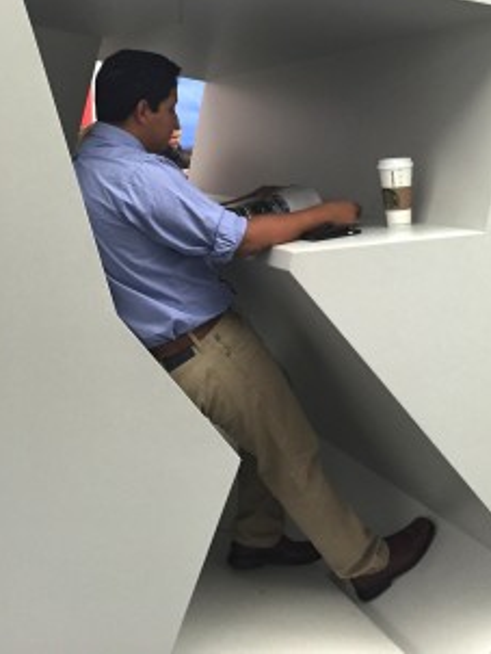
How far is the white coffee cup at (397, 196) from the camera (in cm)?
192.9
